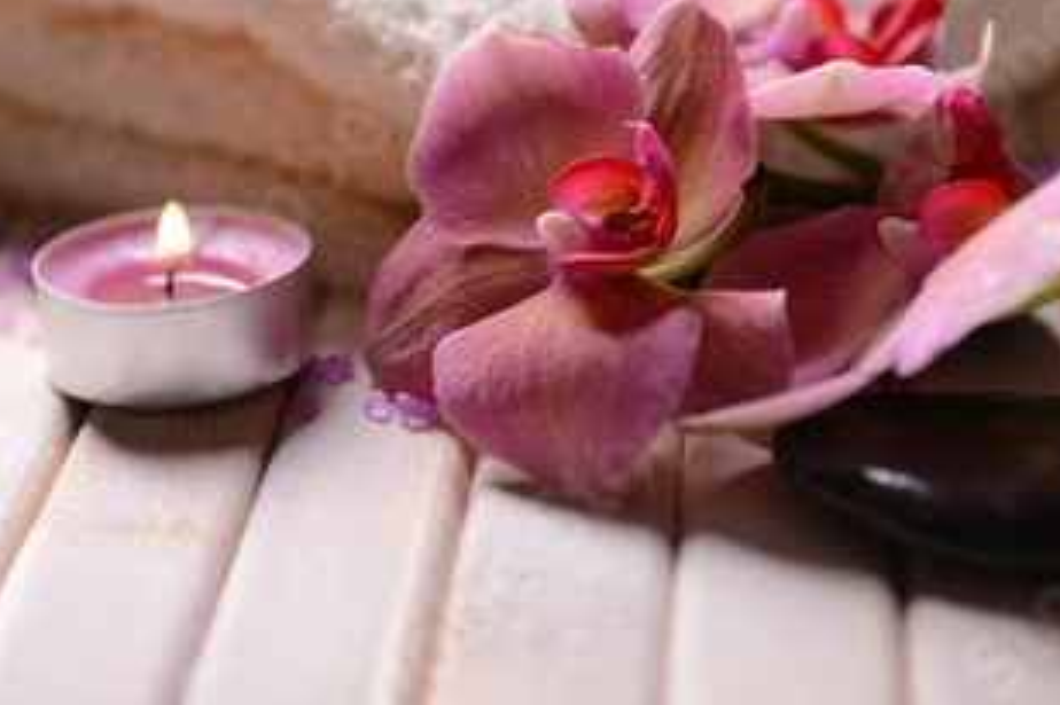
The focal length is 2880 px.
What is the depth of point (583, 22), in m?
0.43
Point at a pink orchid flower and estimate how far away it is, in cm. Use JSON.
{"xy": [948, 252], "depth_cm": 38.6}
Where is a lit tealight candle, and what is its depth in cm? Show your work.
Pixel: (173, 304)
Edges: (43, 321), (308, 290)
Size in the image = sqrt((308 - 43)^2 + (321 - 290)^2) = 267 px
Physical size ≈ 3.8 cm
Distance = focal length * physical size / size in the image = 2880 * 3.8 / 267 = 41.0 cm
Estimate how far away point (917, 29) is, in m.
0.43
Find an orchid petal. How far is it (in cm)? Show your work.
Pixel: (569, 376)
Edges: (445, 410), (696, 342)
Size in the image = sqrt((696 - 445)^2 + (410 - 342)^2) = 260 px
Physical size ≈ 3.4 cm
Distance = focal length * physical size / size in the image = 2880 * 3.4 / 260 = 37.7 cm
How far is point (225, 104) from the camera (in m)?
0.46
